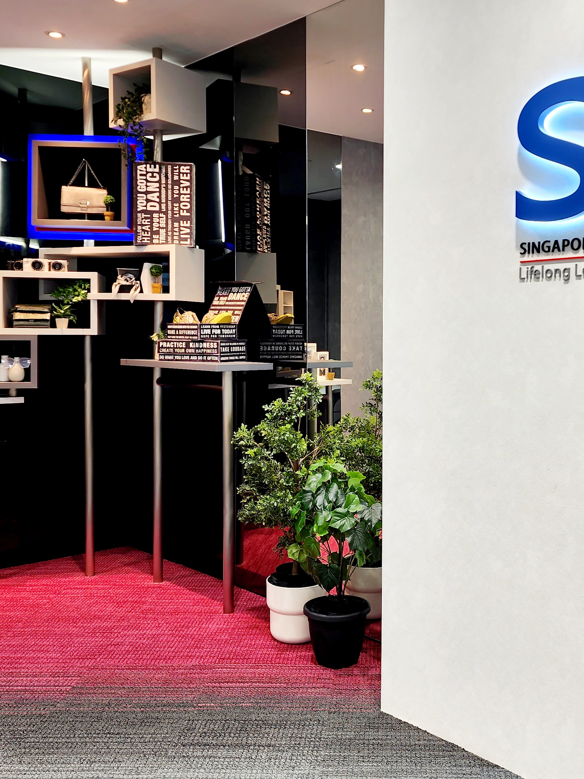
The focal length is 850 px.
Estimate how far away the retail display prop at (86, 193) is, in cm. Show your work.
Edge pixels: (83, 158), (83, 213)
Real size ≈ 30.0 cm
Size in pixels = 213 − 158 = 55 px
Distance from the camera = focal length × real size ÷ size in pixels = 850 × 30.0 ÷ 55 = 463.6 cm
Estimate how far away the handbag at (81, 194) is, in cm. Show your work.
Edge pixels: (84, 158), (84, 213)
Real size ≈ 30.0 cm
Size in pixels = 213 − 158 = 55 px
Distance from the camera = focal length × real size ÷ size in pixels = 850 × 30.0 ÷ 55 = 463.6 cm
